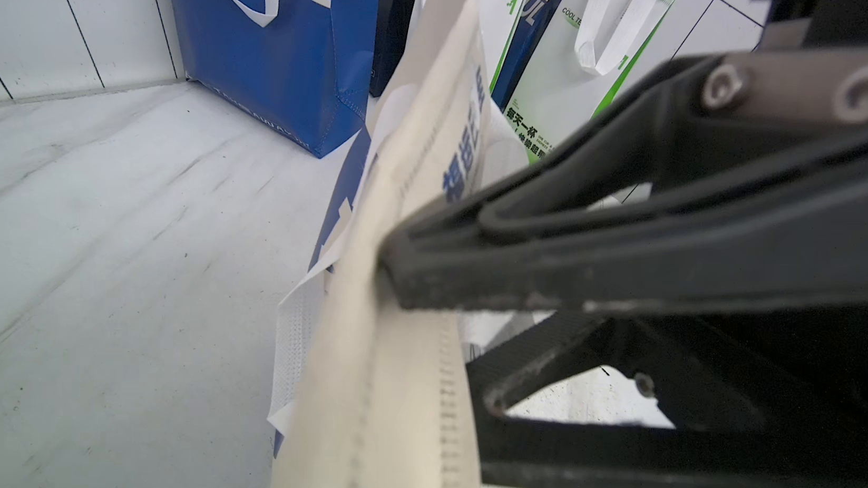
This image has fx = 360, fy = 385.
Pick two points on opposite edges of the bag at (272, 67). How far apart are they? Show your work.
Actual span ≈ 21.3 cm
Edge pixels: (185, 67), (371, 67)
Apparent span = 371 - 185 = 186 px
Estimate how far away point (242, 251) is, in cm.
32.9
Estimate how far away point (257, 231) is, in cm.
34.5
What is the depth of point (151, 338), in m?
0.27
